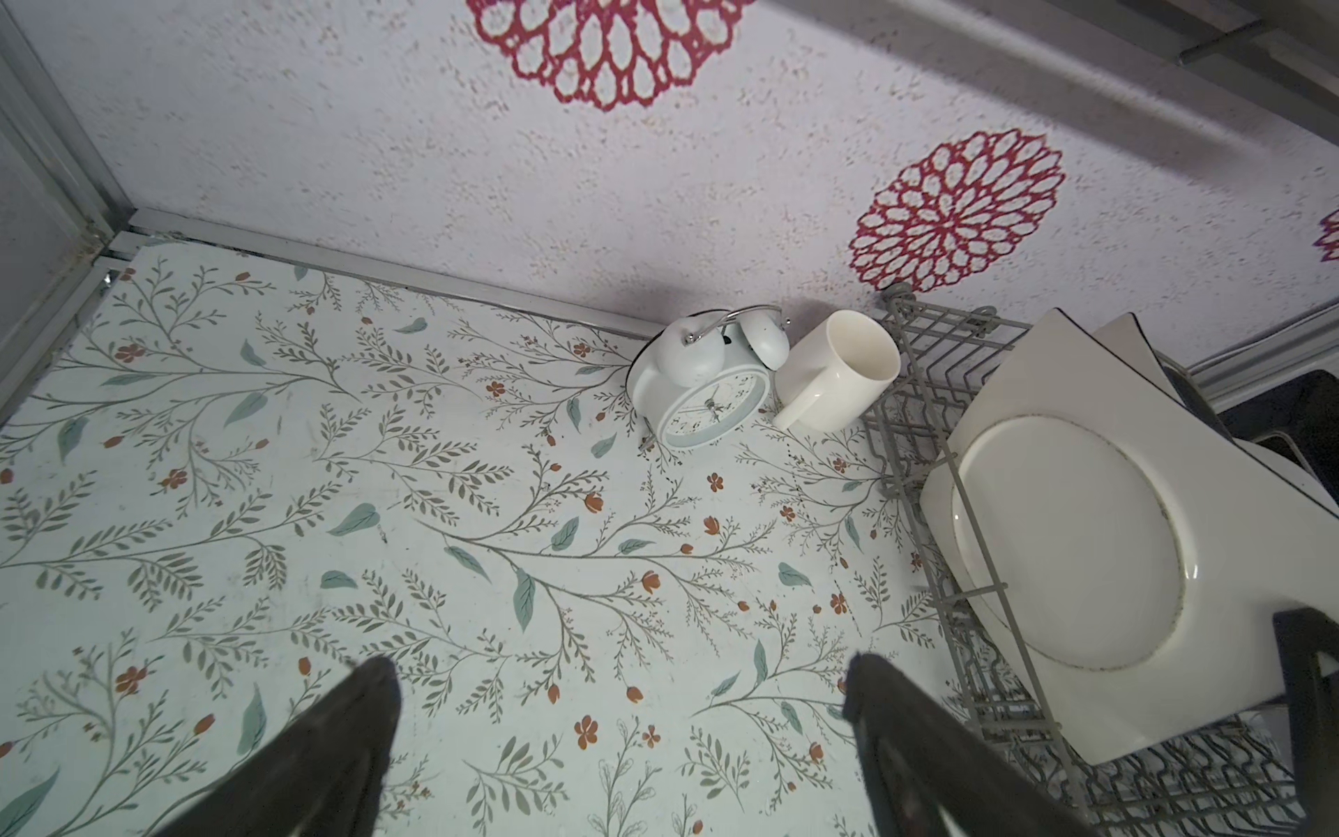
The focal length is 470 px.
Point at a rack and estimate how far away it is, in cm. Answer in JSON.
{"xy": [1146, 789], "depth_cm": 39.6}
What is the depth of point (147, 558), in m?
0.28
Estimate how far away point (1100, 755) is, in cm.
31.6
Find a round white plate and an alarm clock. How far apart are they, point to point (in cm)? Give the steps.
Round white plate: at (1076, 527), depth ≈ 31.8 cm
Alarm clock: at (699, 376), depth ≈ 30.9 cm
Difference across the image ≈ 27.6 cm
Depth difference = 31.8 − 30.9 = 0.9 cm
Distance = √(difference across the image² + depth difference²) = √(27.6² + 0.9²) = 27.6 cm
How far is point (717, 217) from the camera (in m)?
0.41
